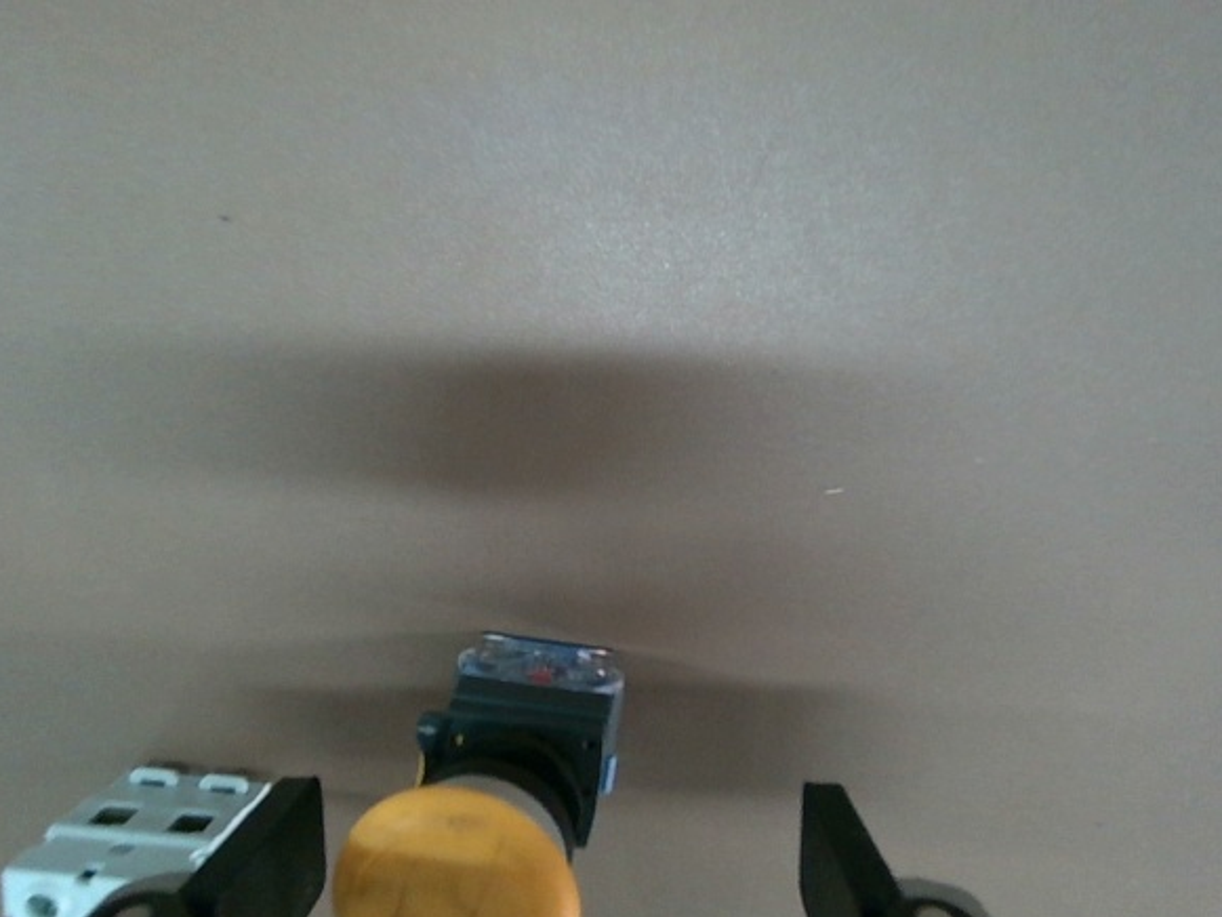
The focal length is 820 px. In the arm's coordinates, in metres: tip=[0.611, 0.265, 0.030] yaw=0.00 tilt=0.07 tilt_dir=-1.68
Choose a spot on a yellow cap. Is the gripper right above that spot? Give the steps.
Yellow cap: pixel (459, 899)
Where the gripper would land: (570, 804)
Gap right in the image ≈ -0.013 m
Gap up in the image ≈ 0.010 m (as if seen from straight overhead; perspective puts the point's pixel below the landing spot)
Image right, in the arm's axes = (cos(yaw), sin(yaw)) = (cos(0.00), sin(0.00)) = (1.000, 0.000)
Image up, in the arm's axes = (-sin(yaw), cos(yaw)) = (0.000, 1.000)
Move = gap right × image right + gap up × image up = -0.013 × (1.000, 0.000) + 0.010 × (0.000, 1.000) = (-0.013, 0.010) m
Target = tip + move = (0.611, 0.265) + (-0.013, 0.010) = (0.598, 0.275) m
Length of the move = √((-0.013)² + 0.010²) = 0.016 m
Lined up (within 0.02 m)? 0.016 < 0.02, so yes
